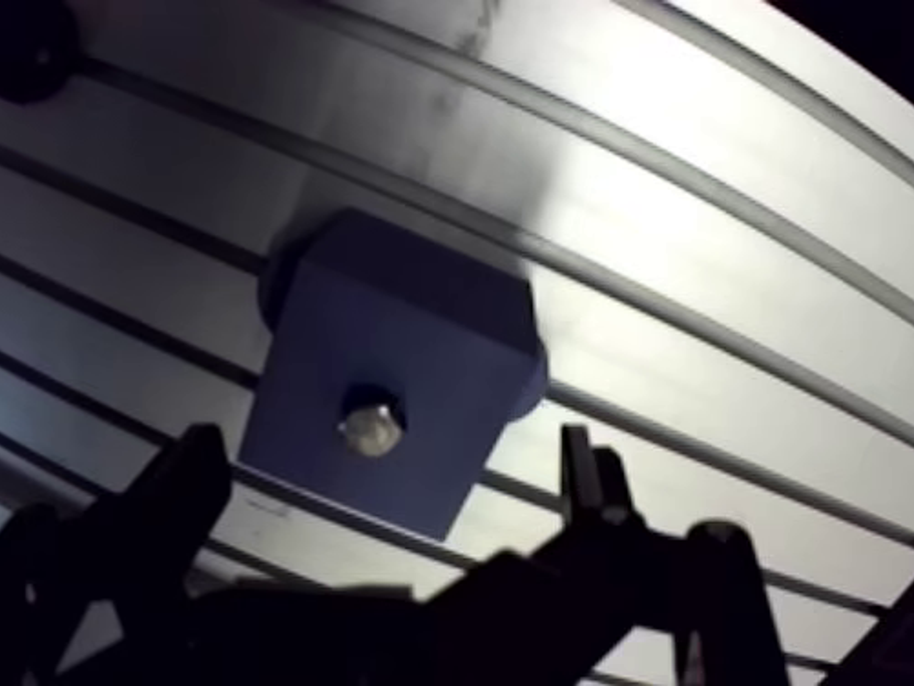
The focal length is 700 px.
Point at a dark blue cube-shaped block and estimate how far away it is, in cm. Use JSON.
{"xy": [404, 318], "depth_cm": 19.5}
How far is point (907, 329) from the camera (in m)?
0.272
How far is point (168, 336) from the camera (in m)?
0.277
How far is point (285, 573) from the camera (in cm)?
33.0
